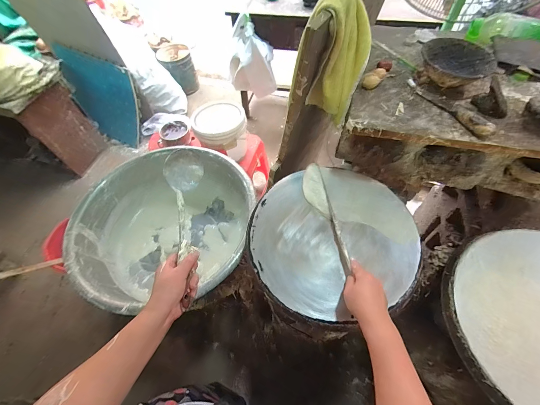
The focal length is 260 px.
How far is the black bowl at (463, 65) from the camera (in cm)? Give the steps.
Edge pixels: (423, 62), (496, 62)
Real span ≈ 16.3 cm
Span in pixels = 496 − 423 = 73 px
Depth = focal length × real span ÷ span in pixels = 260 × 16.3 ÷ 73 = 58.1 cm
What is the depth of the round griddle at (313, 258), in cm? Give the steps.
Edge pixels: (248, 246), (421, 246)
Real span ≈ 39.5 cm
Span in pixels = 421 − 248 = 173 px
Depth = focal length × real span ÷ span in pixels = 260 × 39.5 ÷ 173 = 59.4 cm
